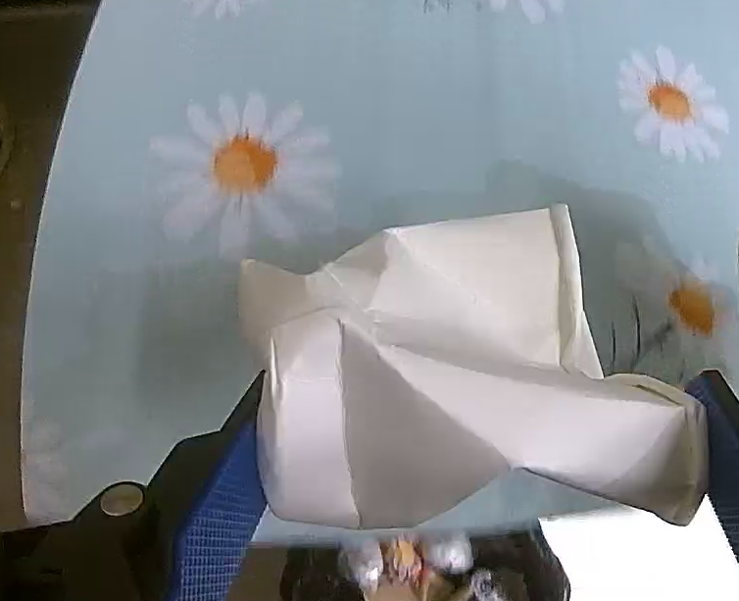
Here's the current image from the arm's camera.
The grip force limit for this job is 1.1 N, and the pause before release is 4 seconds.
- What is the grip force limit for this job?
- 1.1 N
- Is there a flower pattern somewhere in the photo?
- Yes, there is a flower pattern.
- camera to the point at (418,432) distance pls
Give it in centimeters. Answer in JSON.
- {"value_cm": 9.0}
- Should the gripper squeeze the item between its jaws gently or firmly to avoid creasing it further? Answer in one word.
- Gently
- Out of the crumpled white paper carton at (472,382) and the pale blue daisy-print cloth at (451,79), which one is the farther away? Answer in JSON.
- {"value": "pale blue daisy-print cloth"}
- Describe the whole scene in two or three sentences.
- A gripper with blue textured pads holds a crumpled white, paper-like object. Beneath it is a pale blue surface printed with white daisies that have orange centers. Dark areas are visible at the left edge, and something dark and curved with shiny, colorful details appears at the bottom.
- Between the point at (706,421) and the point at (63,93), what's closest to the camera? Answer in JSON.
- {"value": "point at (706,421)"}
